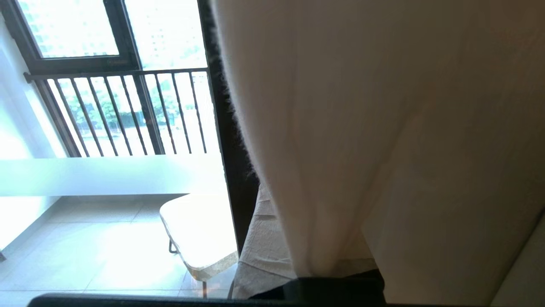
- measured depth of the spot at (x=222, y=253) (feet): 4.1
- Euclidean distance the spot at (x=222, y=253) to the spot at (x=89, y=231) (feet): 4.2
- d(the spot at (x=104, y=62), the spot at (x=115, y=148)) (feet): 2.1
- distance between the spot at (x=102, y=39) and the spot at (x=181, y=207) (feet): 3.9
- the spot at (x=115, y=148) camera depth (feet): 6.8
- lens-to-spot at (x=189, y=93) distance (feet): 6.0
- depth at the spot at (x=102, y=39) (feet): 5.7
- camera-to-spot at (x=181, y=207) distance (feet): 5.0
